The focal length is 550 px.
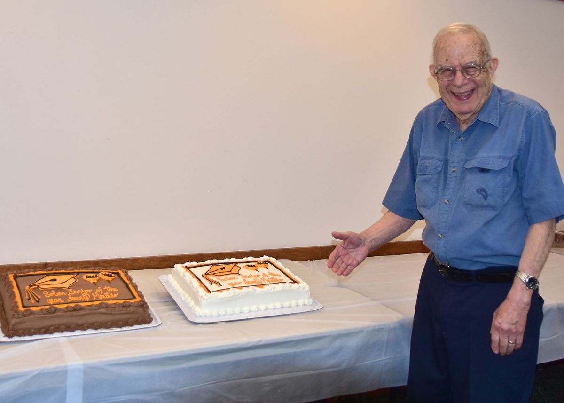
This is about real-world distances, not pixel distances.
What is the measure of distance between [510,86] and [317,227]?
136cm

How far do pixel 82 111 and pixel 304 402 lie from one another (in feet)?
4.36

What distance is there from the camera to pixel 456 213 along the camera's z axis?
1543 mm

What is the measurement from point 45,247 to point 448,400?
155 centimetres

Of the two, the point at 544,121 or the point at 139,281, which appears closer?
the point at 544,121

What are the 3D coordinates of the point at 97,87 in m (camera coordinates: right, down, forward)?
(-0.70, -0.44, 2.10)

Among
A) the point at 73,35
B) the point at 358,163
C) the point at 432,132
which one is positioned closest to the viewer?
the point at 432,132

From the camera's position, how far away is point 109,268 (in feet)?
6.24

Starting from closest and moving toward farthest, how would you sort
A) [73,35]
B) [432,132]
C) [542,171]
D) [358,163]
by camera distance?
[542,171] → [432,132] → [73,35] → [358,163]

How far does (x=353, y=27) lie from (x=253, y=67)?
1.82 feet

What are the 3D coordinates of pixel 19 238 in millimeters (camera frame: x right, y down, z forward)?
(-990, 140, 2074)

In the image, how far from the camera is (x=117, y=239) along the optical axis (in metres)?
2.23

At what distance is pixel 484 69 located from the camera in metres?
1.48

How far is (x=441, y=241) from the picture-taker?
1.58 metres

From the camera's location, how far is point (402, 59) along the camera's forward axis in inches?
107

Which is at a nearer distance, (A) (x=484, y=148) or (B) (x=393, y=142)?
(A) (x=484, y=148)

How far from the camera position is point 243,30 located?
231cm

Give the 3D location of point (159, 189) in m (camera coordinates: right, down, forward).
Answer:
(-0.51, -0.05, 2.26)

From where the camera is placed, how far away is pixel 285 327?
167cm

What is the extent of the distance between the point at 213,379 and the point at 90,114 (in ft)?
3.75

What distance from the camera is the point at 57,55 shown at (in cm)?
202

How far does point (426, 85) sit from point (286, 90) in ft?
2.67

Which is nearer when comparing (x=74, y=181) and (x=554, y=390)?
(x=74, y=181)
